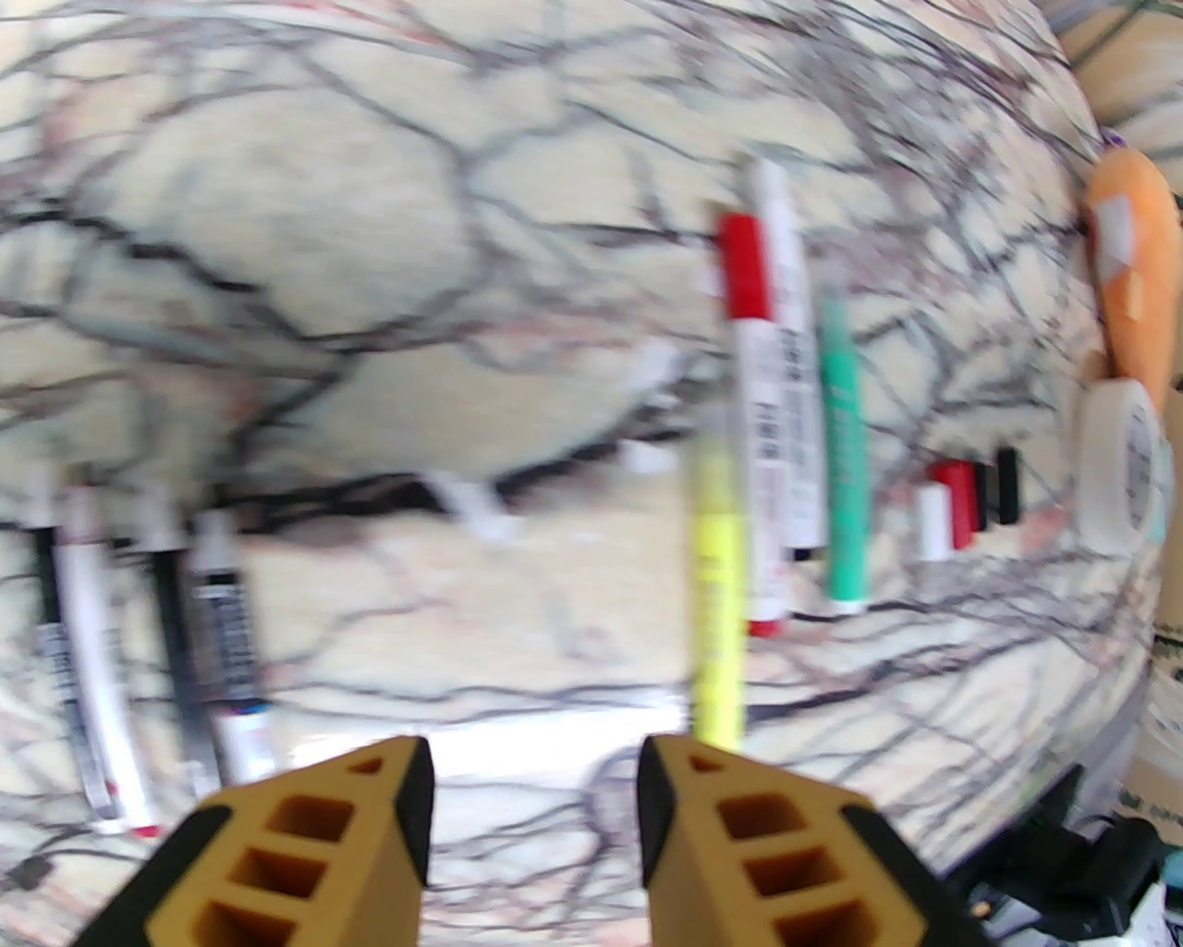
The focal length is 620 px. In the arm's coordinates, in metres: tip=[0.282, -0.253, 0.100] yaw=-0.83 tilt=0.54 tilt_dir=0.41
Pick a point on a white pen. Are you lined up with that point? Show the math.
White pen: pixel (79, 554)
Spot straight below the gripper: (447, 616)
Offset right in the image ≈ -0.118 m
Offset up in the image ≈ 0.018 m
Image right, in the arm's axes = (cos(yaw), sin(yaw)) = (cos(-0.83), sin(-0.83)) = (0.675, -0.738)
Image up, in the arm's axes = (-sin(yaw), cos(yaw)) = (0.738, 0.675)
Move = offset right × image right + offset up × image up = -0.118 × (0.675, -0.738) + 0.018 × (0.738, 0.675) = (-0.066, 0.099) m
New position = tip + move = (0.282, -0.253) + (-0.066, 0.099) = (0.216, -0.154) m
Distance to move = √((-0.066)² + 0.099²) = 0.119 m
Lined up (within 0.02 m)? 0.119 ≥ 0.02, so no
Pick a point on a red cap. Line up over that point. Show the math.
Red cap: pixel (745, 274)
Spot straight below the gripper: (447, 616)
Offset right in the image ≈ 0.094 m
Offset up in the image ≈ 0.109 m
Image right, in the arm's axes = (cos(yaw), sin(yaw)) = (cos(-0.83), sin(-0.83)) = (0.675, -0.738)
Image up, in the arm's axes = (-sin(yaw), cos(yaw)) = (0.738, 0.675)
Move = offset right × image right + offset up × image up = 0.094 × (0.675, -0.738) + 0.109 × (0.738, 0.675) = (0.144, 0.004) m
New position = tip + move = (0.282, -0.253) + (0.144, 0.004) = (0.426, -0.249) m
Distance to move = √(0.144² + 0.004²) = 0.144 m
Lined up before the move (within 0.02 m)? 0.144 ≥ 0.02, so no
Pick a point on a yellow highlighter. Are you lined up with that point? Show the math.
Yellow highlighter: pixel (721, 580)
Spot straight below the gripper: (447, 616)
Offset right in the image ≈ 0.085 m
Offset up in the image ≈ 0.009 m
Image right, in the arm's axes = (cos(yaw), sin(yaw)) = (cos(-0.83), sin(-0.83)) = (0.675, -0.738)
Image up, in the arm's axes = (-sin(yaw), cos(yaw)) = (0.738, 0.675)
Move = offset right × image right + offset up × image up = 0.085 × (0.675, -0.738) + 0.009 × (0.738, 0.675) = (0.064, -0.057) m
New position = tip + move = (0.282, -0.253) + (0.064, -0.057) = (0.346, -0.310) m
Distance to move = √(0.064² + (-0.057)²) = 0.086 m
Lined up (within 0.02 m)? 0.086 ≥ 0.02, so no
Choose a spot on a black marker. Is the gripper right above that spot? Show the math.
Black marker: pixel (39, 521)
Spot straight below the gripper: (447, 616)
Offset right in the image ≈ -0.138 m
Offset up in the image ≈ 0.027 m
Image right, in the arm's axes = (cos(yaw), sin(yaw)) = (cos(-0.83), sin(-0.83)) = (0.675, -0.738)
Image up, in the arm's axes = (-sin(yaw), cos(yaw)) = (0.738, 0.675)
Move = offset right × image right + offset up × image up = -0.138 × (0.675, -0.738) + 0.027 × (0.738, 0.675) = (-0.073, 0.120) m
New position = tip + move = (0.282, -0.253) + (-0.073, 0.120) = (0.209, -0.133) m
Distance to move = √((-0.073)² + 0.120²) = 0.140 m
Lined up (within 0.02 m)? 0.140 ≥ 0.02, so no
